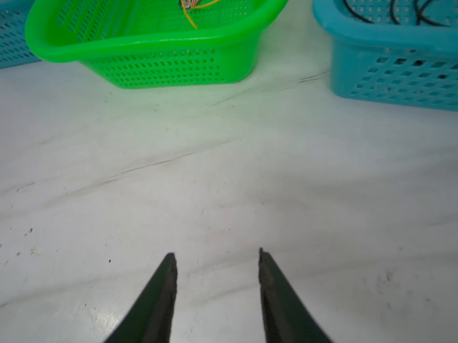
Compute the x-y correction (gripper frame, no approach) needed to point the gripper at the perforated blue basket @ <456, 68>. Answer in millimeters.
Right by 161mm; up by 69mm
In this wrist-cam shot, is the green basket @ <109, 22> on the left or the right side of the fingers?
Left
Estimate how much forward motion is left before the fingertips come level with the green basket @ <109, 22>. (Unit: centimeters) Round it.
About 28cm
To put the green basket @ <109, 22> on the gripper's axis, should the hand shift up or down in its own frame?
Up
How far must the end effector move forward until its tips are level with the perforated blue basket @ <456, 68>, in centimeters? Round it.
About 9cm
